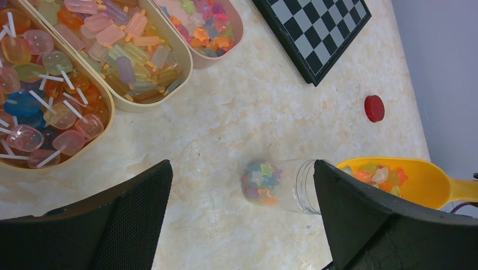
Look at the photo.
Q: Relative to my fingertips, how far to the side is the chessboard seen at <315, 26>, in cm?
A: Right by 13.8 cm
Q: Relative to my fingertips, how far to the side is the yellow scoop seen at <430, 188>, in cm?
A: Right by 19.3 cm
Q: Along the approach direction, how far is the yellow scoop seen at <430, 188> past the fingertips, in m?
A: About 0.037 m
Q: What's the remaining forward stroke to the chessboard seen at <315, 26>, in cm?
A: About 37.5 cm
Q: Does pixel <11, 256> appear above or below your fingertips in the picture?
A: Below
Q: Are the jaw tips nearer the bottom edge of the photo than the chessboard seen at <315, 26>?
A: Yes
